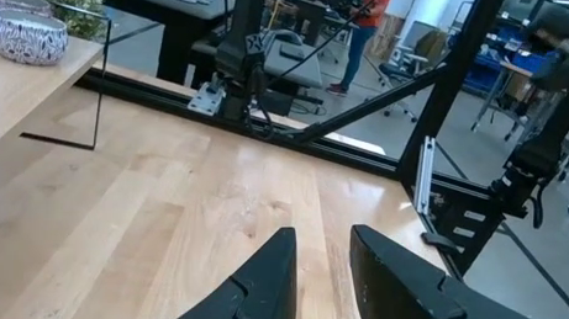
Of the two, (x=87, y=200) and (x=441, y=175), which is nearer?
(x=87, y=200)

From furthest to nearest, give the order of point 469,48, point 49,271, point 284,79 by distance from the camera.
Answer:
point 284,79 > point 469,48 > point 49,271

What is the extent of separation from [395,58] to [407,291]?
503.1 cm

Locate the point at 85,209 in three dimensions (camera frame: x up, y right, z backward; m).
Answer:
(-0.056, -0.219, -0.437)

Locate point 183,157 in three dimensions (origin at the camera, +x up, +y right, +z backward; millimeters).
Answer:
(4, -156, -614)

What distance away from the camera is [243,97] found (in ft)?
2.484

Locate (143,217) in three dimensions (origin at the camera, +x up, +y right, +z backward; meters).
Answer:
(-0.067, -0.162, -0.457)

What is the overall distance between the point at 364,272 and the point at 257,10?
0.645 metres

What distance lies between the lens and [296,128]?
802 mm

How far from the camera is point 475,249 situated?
855 millimetres

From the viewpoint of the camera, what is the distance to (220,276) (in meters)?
0.410

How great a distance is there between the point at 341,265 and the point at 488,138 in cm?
513.0

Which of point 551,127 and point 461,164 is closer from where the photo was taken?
point 551,127

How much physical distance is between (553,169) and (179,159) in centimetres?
70.6

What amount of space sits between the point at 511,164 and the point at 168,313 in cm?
74.8

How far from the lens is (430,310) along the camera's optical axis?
0.062 m

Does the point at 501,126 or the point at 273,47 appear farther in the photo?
the point at 501,126

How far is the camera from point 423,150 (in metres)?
0.764

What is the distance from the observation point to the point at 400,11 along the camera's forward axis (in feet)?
15.227

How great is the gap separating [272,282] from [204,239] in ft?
1.309

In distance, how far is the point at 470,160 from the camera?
12.617 ft

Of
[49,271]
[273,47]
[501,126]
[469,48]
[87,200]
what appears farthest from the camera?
[501,126]

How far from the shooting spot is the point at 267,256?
3.31 inches
